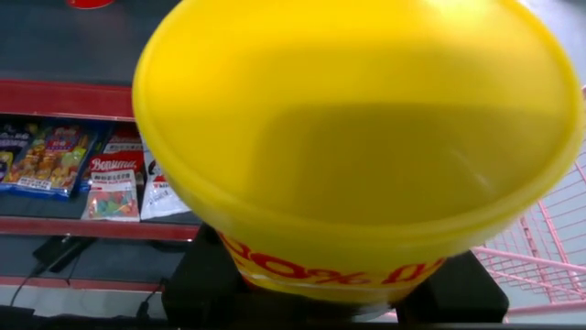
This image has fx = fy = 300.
(1) From the camera, how far is the point at [140, 215]?
Solution: 68.7 cm
(2) What's the z-distance of the point at [33, 119] from the camera?
Solution: 79.5 cm
(3) From where this photo was taken, how far away is the point at [74, 223]?
Solution: 67.8 cm
